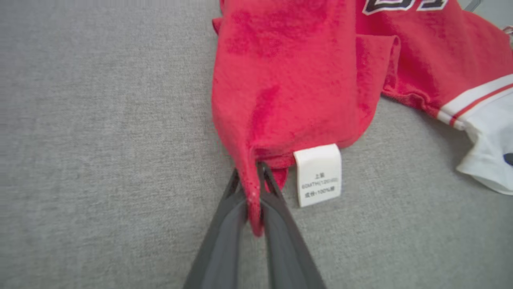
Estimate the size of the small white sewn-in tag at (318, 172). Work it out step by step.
True size ≈ 3.1 cm
Edges: (316, 147), (322, 200)
Size in the image = √((322 - 316)² + (200 - 147)²) = 53 px
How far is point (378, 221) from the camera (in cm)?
11.9
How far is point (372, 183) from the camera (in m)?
0.13
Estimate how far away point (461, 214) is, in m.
0.14
